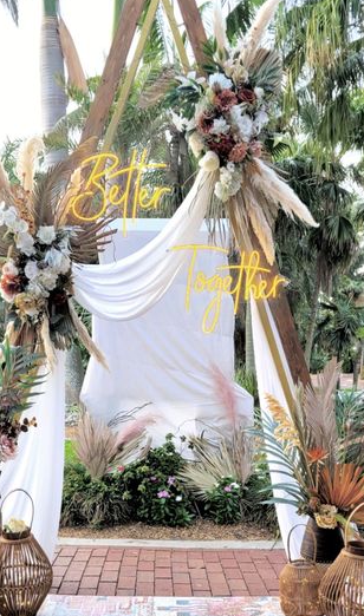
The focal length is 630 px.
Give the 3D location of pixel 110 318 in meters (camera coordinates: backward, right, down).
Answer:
(-3.96, -0.45, 0.07)

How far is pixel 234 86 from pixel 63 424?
7.46ft

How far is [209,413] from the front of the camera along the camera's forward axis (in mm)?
6534

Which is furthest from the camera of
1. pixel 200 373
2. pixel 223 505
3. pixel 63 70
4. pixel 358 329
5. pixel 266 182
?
pixel 358 329

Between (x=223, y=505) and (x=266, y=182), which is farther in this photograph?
(x=223, y=505)

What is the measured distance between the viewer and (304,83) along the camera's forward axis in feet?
32.5

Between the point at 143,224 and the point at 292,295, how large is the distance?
689 centimetres

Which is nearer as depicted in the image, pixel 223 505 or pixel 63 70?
pixel 223 505

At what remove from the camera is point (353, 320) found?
16.6 metres

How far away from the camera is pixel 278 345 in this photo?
4.04m

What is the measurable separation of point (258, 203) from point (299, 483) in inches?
65.2

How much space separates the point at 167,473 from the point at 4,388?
8.53ft

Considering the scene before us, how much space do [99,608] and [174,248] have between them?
2144 millimetres

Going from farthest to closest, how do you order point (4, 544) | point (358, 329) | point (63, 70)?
point (358, 329)
point (63, 70)
point (4, 544)

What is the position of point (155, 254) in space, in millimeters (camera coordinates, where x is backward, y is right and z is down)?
(-3914, -167, -332)

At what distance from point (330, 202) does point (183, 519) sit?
7.13m

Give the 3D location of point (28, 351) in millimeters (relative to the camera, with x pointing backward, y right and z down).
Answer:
(-3662, -901, 255)

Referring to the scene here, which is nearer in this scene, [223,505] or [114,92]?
[114,92]

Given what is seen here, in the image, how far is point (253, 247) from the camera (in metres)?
3.95

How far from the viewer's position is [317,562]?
3423 mm

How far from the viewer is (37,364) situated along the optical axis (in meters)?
3.58

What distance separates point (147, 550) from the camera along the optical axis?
4.60m

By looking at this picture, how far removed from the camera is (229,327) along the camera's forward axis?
690cm
